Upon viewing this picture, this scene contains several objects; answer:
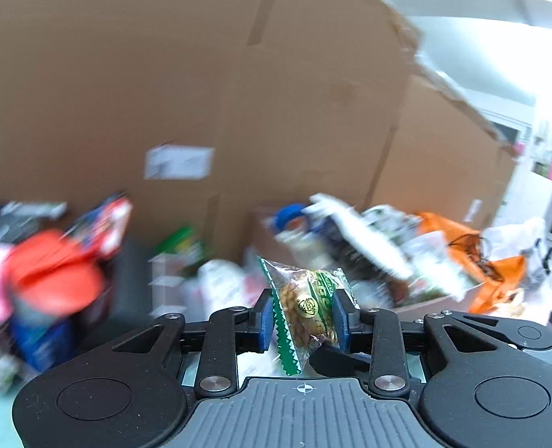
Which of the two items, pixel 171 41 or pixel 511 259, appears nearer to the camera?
pixel 171 41

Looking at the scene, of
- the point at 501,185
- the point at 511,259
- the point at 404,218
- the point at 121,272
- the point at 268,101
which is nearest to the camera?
the point at 121,272

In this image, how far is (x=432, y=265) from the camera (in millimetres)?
373

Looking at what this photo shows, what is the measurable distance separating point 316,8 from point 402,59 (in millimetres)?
220

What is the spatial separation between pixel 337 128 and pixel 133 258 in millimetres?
370

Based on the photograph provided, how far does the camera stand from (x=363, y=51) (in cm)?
41.6

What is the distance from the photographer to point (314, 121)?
0.443 m

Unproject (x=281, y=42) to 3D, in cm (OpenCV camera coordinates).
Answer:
(0.2, -24.7, 35.0)

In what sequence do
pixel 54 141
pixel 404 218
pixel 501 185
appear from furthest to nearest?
pixel 501 185 > pixel 404 218 > pixel 54 141

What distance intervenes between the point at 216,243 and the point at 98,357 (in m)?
0.394

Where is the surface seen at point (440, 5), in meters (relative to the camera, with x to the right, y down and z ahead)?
(0.835, -1.166, 1.063)

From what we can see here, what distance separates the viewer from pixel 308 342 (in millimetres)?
128

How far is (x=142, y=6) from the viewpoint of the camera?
24.9cm

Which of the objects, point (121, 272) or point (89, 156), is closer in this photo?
point (121, 272)

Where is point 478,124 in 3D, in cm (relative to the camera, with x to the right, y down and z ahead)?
(59.8, -30.3, 70.1)

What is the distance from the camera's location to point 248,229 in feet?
1.562

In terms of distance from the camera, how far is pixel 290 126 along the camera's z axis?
1.400ft

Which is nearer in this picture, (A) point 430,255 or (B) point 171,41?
(B) point 171,41

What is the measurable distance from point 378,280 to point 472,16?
1.602 m

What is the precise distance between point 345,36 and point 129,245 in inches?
16.48

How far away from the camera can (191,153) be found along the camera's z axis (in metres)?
0.372

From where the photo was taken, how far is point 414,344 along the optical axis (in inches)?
3.42

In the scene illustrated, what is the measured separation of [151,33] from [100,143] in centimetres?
14.3
